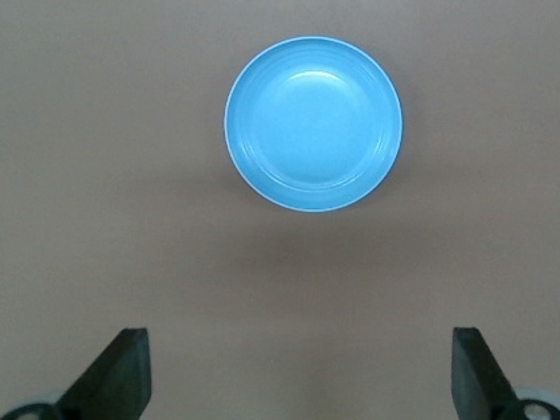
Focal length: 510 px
<question>width of the blue plate?</question>
<answer>19.6 cm</answer>
<question>How far into the scene is the blue plate, counting from the camera?</question>
<answer>58.7 cm</answer>
